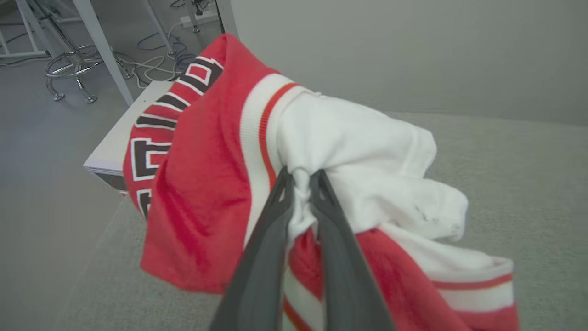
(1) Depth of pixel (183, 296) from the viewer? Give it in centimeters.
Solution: 18.3 centimeters
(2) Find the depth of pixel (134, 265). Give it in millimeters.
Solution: 205 millimeters
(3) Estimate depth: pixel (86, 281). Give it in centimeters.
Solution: 20.3 centimeters
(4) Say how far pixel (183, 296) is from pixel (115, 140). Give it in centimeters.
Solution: 55.6 centimeters
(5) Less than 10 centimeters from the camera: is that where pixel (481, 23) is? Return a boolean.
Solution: false
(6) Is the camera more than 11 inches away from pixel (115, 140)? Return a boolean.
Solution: true
